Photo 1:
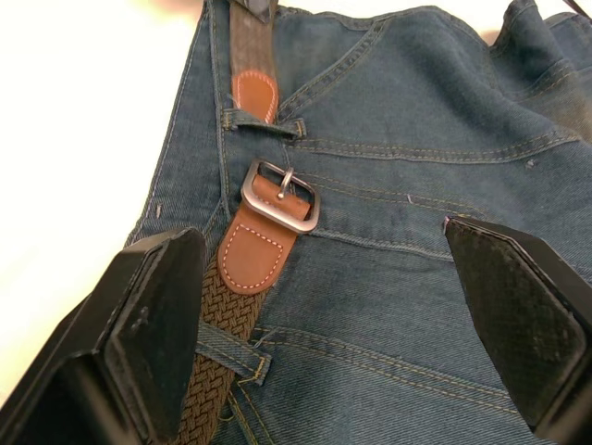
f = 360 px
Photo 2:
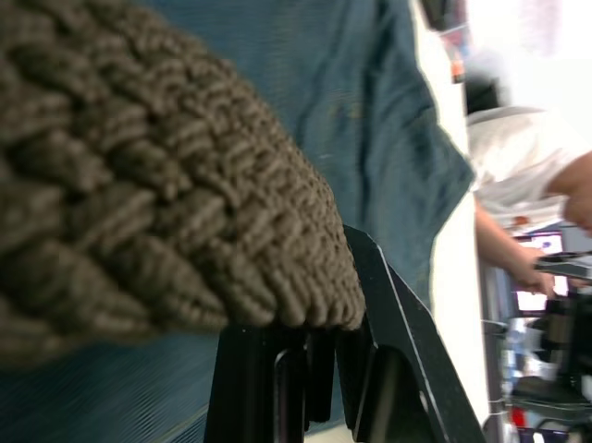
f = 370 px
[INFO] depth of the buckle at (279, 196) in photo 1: 18.4 centimeters
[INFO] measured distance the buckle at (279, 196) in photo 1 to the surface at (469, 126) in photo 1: 16.7 centimeters
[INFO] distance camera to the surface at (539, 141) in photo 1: 24.6 centimeters
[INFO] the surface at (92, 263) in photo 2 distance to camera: 4.4 centimeters
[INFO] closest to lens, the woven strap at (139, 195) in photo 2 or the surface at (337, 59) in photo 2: the woven strap at (139, 195) in photo 2
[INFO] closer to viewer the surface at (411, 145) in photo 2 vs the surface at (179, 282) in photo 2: the surface at (179, 282) in photo 2
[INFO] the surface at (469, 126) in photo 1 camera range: 26.4 centimeters
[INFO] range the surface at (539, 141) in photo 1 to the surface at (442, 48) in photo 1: 10.4 centimeters
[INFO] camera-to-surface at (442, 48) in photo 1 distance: 28.5 centimeters
